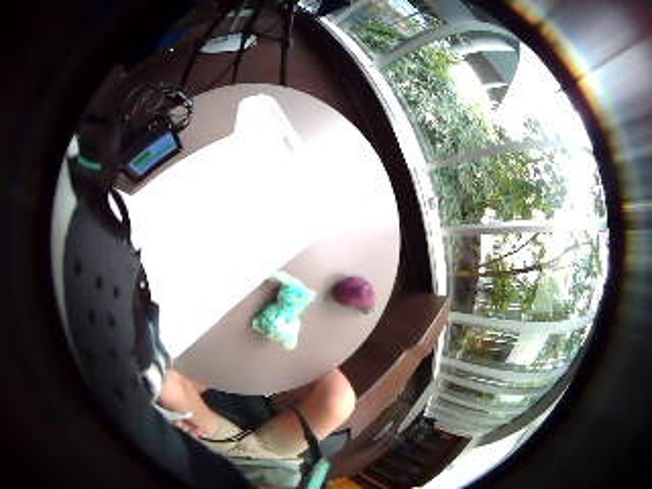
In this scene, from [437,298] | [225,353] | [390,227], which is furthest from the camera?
[437,298]

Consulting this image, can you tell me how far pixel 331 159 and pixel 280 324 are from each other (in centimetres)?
44.0

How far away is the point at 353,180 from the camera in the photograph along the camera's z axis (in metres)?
0.469

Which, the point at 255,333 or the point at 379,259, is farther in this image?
the point at 379,259

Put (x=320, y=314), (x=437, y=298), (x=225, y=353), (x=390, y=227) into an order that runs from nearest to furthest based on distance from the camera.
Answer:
(x=225, y=353), (x=320, y=314), (x=390, y=227), (x=437, y=298)

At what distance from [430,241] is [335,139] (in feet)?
3.738

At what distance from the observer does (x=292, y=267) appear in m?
0.354

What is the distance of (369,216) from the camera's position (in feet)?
1.652

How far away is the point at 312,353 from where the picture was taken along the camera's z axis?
35.9 cm

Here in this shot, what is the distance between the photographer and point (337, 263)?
1.388ft

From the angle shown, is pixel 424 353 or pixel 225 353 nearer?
pixel 225 353

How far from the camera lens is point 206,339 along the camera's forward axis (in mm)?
225

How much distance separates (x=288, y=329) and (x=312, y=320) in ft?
0.348

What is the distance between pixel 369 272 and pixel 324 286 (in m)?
0.172

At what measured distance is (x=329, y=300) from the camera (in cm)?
40.2

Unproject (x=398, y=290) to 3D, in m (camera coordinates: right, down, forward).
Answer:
(0.646, 0.527, 1.358)

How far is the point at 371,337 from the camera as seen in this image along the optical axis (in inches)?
39.29

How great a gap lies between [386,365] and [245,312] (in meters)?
0.891

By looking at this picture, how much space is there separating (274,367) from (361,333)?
0.975ft

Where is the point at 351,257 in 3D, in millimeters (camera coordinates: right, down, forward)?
(61, 66, 452)

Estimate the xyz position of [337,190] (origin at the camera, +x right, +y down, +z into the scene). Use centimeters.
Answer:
(1.8, -13.0, 43.3)

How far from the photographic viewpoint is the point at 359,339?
17.84 inches

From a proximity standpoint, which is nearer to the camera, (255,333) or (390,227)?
(255,333)
